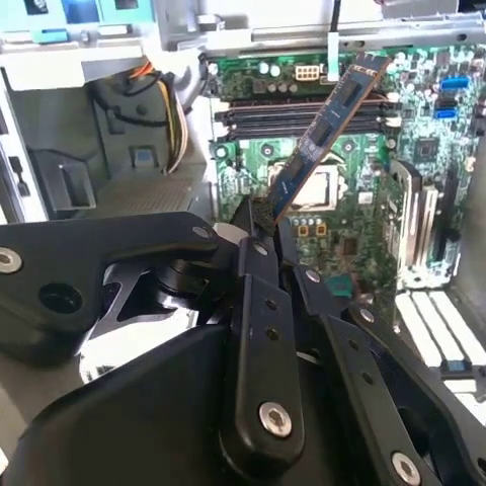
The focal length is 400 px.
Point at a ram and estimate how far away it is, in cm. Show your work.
Pixel: (332, 122)
Endpoints: (270, 204), (375, 57)
Size in the image = sqrt((375 - 270)^2 + (204 - 57)^2) = 181 px
True size ≈ 6.4 cm
Depth = focal length * true size / size in the image = 400 * 6.4 / 181 = 14.1 cm
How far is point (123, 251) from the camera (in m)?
0.087
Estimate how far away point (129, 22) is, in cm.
19.2
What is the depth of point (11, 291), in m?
0.064
